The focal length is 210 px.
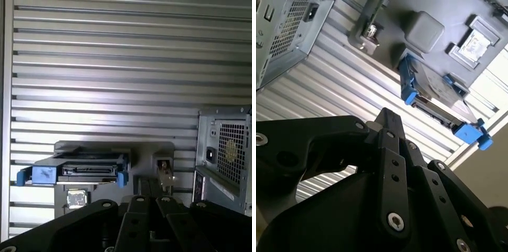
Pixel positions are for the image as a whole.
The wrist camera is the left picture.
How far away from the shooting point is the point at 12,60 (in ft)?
1.25

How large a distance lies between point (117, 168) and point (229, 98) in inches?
10.22

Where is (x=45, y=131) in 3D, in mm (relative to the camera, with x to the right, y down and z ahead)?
(-147, 9, 384)

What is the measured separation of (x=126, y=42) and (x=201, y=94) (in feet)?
0.54

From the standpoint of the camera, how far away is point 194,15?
36.5cm

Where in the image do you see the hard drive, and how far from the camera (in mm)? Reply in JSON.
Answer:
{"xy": [89, 171], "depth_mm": 229}

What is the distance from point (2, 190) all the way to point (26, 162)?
7.0cm

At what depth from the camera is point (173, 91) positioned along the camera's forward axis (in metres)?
0.37

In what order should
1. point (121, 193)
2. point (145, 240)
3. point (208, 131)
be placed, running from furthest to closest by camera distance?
point (121, 193)
point (208, 131)
point (145, 240)

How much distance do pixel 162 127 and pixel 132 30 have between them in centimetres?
18.1

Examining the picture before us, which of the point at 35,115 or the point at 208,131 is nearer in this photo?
the point at 208,131

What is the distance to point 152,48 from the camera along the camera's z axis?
37.0 centimetres

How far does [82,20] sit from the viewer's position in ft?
1.22

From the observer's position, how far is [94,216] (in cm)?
9.8

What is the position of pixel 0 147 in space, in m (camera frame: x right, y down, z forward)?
(-0.233, 0.040, 0.390)

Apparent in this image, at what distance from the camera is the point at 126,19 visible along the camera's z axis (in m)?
0.37

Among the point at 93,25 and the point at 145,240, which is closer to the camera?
the point at 145,240

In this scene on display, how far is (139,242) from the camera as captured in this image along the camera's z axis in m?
0.07
